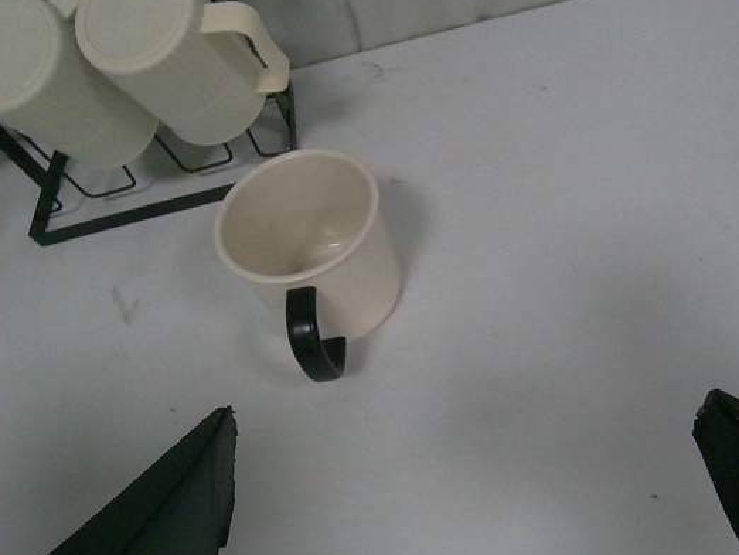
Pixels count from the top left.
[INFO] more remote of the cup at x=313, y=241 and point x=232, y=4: The cup at x=313, y=241
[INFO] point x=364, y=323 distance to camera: 34.5 cm
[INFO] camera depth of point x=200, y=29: 32.4 cm
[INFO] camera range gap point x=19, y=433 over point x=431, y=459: 7.3 cm
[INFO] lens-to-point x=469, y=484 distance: 29.4 cm
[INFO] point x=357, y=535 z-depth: 29.4 cm
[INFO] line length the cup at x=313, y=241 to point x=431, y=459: 17.4 cm
